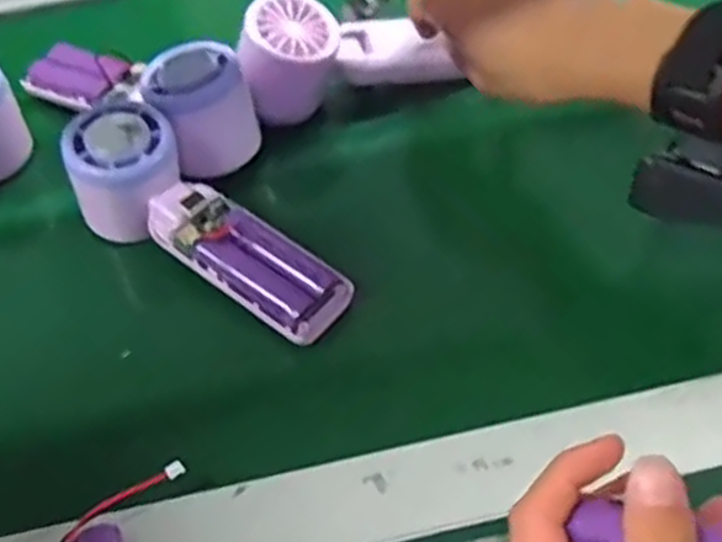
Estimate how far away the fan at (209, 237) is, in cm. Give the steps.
Endpoints: (70, 121), (319, 340)
Actual size: about 17.1 cm
Apparent size = sqrt((319 - 70)^2 + (340 - 121)^2) = 332 px
Focal length: about 870 px
Depth = focal length * actual size / apparent size = 870 * 17.1 / 332 = 44.8 cm
